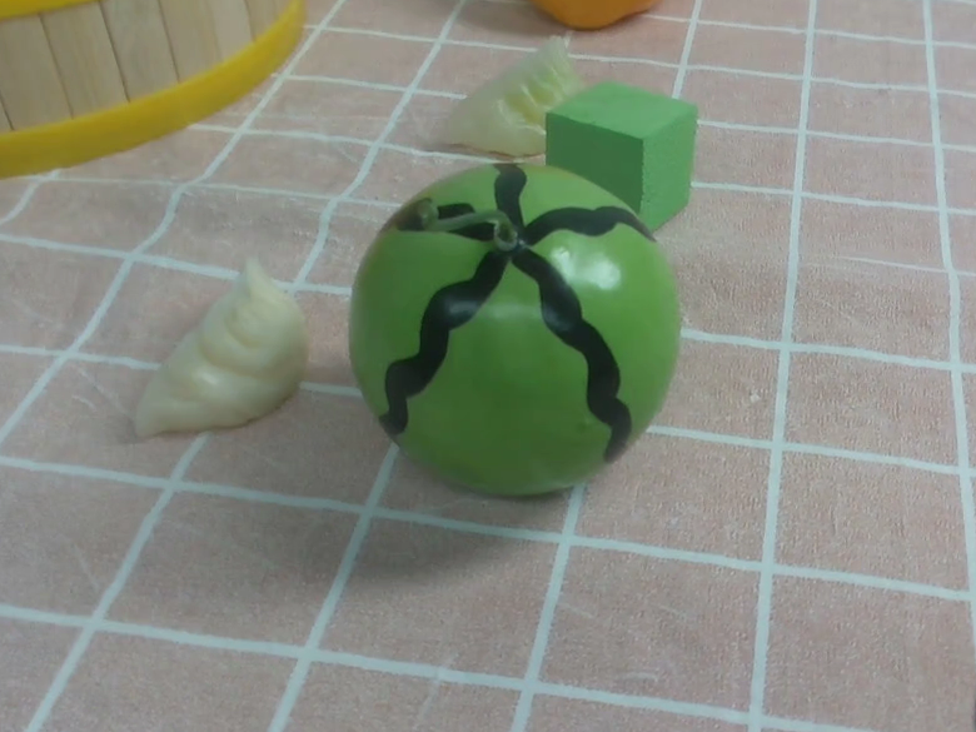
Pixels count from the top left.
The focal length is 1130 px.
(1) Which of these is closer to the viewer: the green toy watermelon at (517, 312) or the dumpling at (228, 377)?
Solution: The green toy watermelon, by the look of it.
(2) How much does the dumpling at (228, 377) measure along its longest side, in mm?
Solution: Probably 43 millimetres.
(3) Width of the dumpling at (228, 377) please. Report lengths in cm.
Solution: 2.8 centimetres wide.
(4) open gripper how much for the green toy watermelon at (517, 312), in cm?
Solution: It measures about 7.1 centimetres.
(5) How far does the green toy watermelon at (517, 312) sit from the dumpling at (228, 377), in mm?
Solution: That's roughly 97 millimetres.
